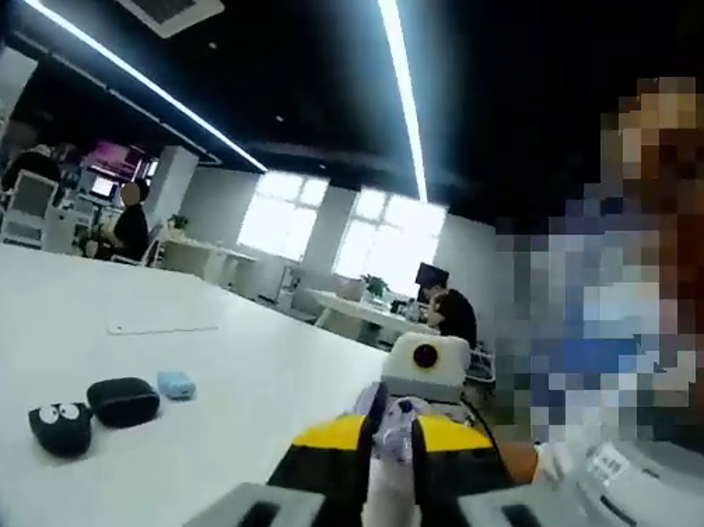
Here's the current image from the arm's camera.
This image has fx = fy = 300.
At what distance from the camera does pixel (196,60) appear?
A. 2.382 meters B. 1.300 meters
A. 2.382 meters
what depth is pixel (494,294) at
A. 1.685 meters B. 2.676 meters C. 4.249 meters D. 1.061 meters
C. 4.249 meters
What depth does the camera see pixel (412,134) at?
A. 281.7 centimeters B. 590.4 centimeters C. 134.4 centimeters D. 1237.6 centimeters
A. 281.7 centimeters
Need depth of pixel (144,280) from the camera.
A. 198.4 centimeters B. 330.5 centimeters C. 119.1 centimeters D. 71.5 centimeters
D. 71.5 centimeters
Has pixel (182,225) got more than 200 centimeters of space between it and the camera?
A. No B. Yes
B. Yes
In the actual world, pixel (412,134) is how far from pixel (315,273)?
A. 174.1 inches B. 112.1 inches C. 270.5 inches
B. 112.1 inches
